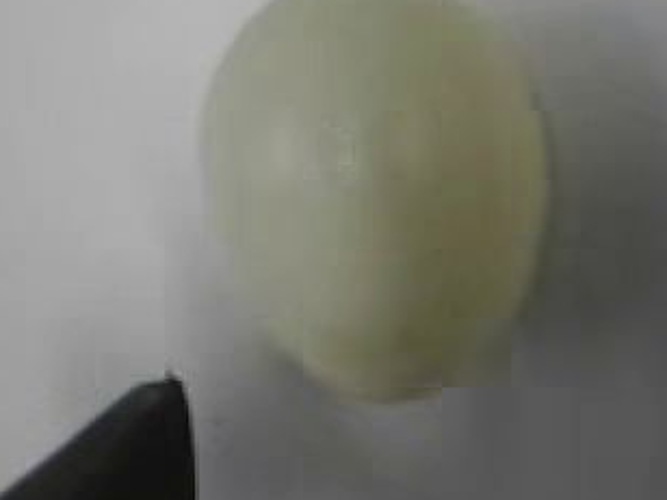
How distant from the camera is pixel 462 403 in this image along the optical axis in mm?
189

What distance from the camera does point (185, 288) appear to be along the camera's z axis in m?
0.186

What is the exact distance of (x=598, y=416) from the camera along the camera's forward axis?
18.9 centimetres

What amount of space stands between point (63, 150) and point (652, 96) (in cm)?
10.0

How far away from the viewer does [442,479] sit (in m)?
0.191

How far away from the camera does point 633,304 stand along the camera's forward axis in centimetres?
18.5

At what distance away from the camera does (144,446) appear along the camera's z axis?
0.347ft

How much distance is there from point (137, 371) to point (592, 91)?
0.091 metres

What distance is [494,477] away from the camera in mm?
191

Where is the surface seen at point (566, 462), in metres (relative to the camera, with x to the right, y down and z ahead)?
(0.042, 0.038, 0.190)

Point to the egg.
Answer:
(377, 185)

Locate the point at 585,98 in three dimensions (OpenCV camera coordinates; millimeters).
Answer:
(43, -26, 177)

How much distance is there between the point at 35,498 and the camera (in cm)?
9.6

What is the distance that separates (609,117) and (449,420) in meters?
0.060
